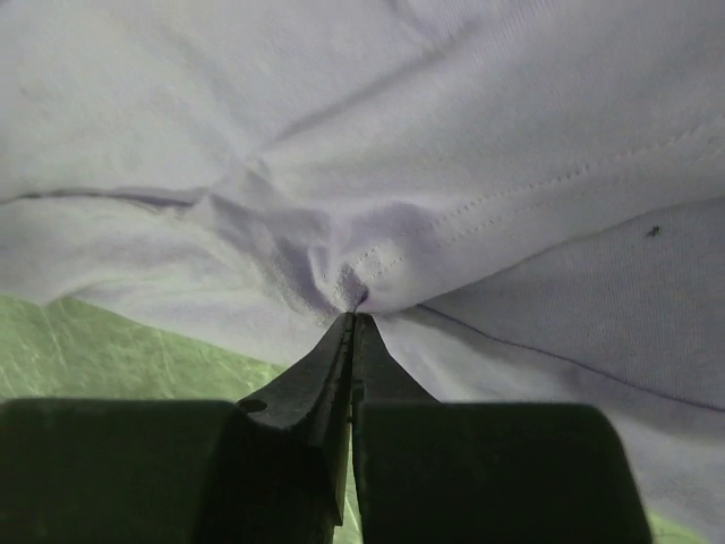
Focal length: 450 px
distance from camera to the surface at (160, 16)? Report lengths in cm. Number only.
14.6
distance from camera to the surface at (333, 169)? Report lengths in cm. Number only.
14.4
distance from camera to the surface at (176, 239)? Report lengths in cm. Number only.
20.1
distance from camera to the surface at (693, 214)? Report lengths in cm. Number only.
10.4
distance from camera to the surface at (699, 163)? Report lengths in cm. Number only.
9.7
